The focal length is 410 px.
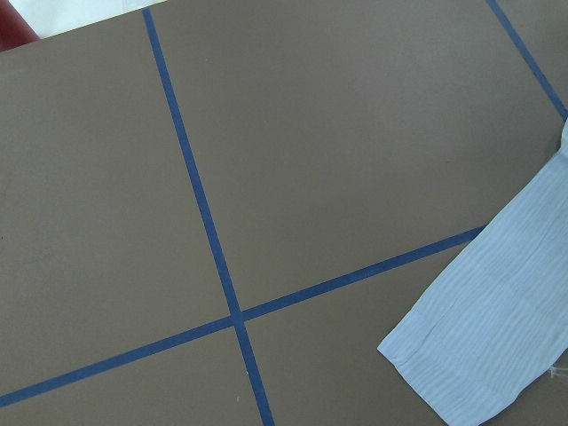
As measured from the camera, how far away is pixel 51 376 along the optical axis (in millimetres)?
386

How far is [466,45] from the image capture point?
47.8 cm

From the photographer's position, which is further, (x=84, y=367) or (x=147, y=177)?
(x=147, y=177)

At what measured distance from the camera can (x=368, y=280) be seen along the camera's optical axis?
0.402 m

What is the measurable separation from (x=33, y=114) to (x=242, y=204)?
0.888 ft

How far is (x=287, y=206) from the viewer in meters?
0.428

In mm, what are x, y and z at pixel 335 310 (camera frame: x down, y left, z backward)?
(90, -48, -395)

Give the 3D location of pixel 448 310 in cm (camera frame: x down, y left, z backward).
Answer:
(8.9, -15.4, -38.8)

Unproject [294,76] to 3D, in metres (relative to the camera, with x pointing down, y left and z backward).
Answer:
(-0.160, -0.011, -0.475)

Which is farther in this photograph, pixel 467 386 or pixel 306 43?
pixel 306 43

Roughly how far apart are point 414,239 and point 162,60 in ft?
1.152

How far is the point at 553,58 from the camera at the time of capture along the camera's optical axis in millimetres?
468

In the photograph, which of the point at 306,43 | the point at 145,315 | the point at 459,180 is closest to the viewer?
the point at 145,315

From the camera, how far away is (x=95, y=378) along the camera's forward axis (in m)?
0.384

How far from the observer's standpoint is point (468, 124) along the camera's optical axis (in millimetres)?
448

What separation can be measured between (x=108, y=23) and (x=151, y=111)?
0.142 meters

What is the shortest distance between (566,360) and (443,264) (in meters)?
0.135

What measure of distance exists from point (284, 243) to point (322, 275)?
0.050 m

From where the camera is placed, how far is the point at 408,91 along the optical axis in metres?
0.463

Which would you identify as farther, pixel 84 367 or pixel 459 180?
pixel 459 180

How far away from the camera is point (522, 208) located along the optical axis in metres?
0.415

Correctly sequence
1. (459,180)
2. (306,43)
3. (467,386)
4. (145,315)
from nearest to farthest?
(467,386)
(145,315)
(459,180)
(306,43)

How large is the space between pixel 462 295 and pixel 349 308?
0.354 feet
